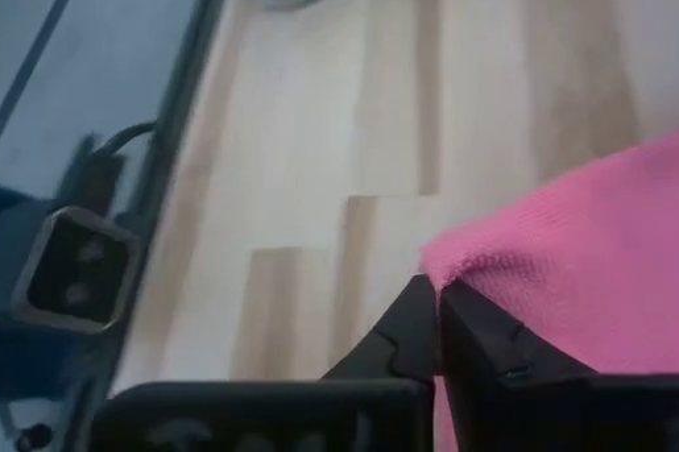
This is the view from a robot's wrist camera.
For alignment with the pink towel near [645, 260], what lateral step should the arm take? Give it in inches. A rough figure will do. Right by 3 inches
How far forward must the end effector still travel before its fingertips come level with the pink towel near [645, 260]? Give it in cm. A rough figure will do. 5 centimetres
